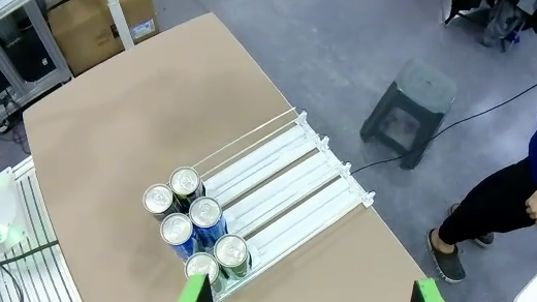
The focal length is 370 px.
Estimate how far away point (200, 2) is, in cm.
212.9
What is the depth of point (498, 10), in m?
1.988
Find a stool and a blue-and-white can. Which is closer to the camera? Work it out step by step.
Stool: pixel (423, 92), depth ≈ 149.9 cm
Blue-and-white can: pixel (178, 232), depth ≈ 55.2 cm
Depths: 55.2 < 149.9
Closer: blue-and-white can
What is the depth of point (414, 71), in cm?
154.2
